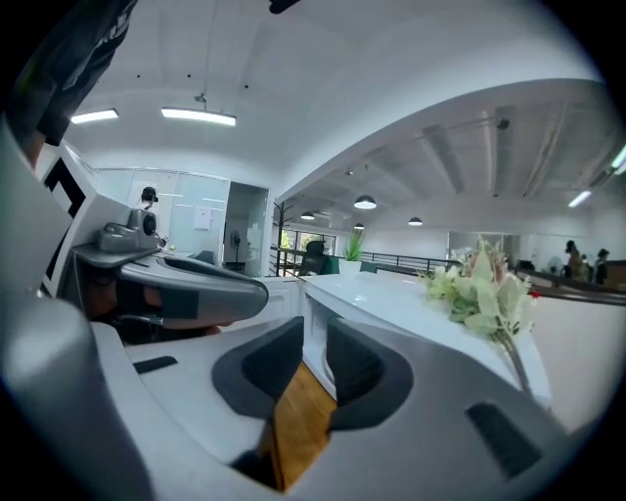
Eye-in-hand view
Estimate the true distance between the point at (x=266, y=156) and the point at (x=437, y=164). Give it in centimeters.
406.4 centimeters.
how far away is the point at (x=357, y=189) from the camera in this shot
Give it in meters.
4.770 meters.
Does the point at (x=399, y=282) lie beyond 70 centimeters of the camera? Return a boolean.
False
